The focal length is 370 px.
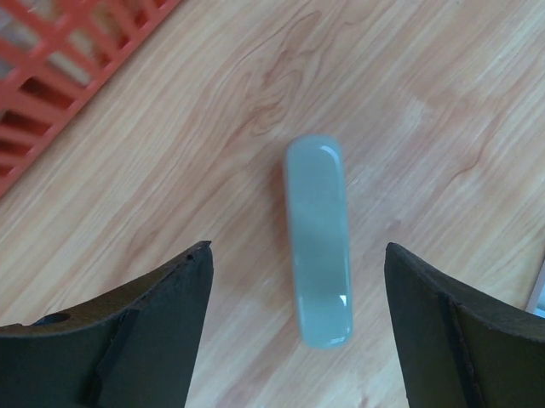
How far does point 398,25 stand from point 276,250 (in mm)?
152

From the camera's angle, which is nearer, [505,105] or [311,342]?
[311,342]

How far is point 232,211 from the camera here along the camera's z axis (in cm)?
21.7

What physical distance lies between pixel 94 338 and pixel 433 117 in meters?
0.207

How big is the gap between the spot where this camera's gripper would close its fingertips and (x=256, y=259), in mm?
71

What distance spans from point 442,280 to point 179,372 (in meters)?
0.081

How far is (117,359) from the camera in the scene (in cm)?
7.3

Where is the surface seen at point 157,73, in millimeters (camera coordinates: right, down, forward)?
(-66, -76, 220)

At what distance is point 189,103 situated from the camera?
219mm

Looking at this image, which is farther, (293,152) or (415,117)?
(415,117)

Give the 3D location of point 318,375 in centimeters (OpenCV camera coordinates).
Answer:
(2.7, 10.0, 21.3)

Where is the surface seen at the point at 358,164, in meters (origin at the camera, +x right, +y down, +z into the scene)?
(0.050, -0.023, 0.213)

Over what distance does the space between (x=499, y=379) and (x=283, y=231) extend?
158mm

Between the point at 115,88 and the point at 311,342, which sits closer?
the point at 311,342

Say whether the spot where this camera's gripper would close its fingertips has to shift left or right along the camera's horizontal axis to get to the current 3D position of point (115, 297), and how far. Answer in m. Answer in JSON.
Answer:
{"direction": "left", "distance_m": 0.048}

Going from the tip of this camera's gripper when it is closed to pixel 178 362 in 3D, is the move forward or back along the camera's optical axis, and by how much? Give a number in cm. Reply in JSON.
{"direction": "back", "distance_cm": 4.0}

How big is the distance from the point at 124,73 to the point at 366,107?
14.3 cm

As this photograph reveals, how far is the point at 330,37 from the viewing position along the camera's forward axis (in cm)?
21.5

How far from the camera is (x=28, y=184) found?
223 mm

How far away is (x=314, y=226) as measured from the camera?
6.61 inches

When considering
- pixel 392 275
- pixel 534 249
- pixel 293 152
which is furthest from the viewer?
pixel 534 249

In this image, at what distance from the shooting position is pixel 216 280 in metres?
0.217

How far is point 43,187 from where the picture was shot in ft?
0.730

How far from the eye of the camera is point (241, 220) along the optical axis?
0.710ft

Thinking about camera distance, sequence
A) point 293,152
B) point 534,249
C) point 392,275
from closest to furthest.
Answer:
point 392,275 → point 293,152 → point 534,249

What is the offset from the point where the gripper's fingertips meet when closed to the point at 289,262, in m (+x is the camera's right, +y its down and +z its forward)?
(0.000, 0.015, 0.066)

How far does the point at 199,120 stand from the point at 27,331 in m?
0.169
